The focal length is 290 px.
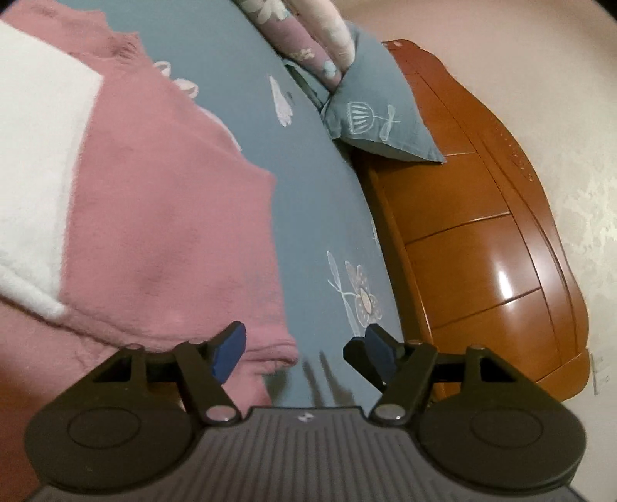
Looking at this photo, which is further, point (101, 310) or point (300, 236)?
point (300, 236)

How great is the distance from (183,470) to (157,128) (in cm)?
17.0

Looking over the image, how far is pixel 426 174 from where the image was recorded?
844 millimetres

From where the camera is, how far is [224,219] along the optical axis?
177 mm

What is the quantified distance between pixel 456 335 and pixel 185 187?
2.461 feet

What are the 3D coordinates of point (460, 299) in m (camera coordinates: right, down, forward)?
(0.427, 0.107, 0.704)

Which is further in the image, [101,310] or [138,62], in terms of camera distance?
[138,62]

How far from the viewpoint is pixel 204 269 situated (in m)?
0.147

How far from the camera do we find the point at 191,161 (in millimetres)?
165

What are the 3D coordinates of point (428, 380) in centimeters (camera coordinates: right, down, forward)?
(3.7, 3.6, 7.5)

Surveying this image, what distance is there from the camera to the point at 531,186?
2.507ft

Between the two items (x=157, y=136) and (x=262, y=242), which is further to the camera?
(x=262, y=242)

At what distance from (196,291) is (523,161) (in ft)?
3.821

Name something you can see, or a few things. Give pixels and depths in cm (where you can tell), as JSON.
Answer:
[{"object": "white panel", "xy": [34, 162]}, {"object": "pink garment", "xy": [169, 232], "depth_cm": 13.3}, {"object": "blue-grey floral bed sheet", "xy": [316, 216], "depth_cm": 40.4}, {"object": "wooden headboard", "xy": [482, 239], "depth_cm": 73.4}]

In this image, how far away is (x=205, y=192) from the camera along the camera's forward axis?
0.169m

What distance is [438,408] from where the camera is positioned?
0.060m

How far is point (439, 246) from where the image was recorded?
766mm

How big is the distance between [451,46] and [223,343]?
175.0cm
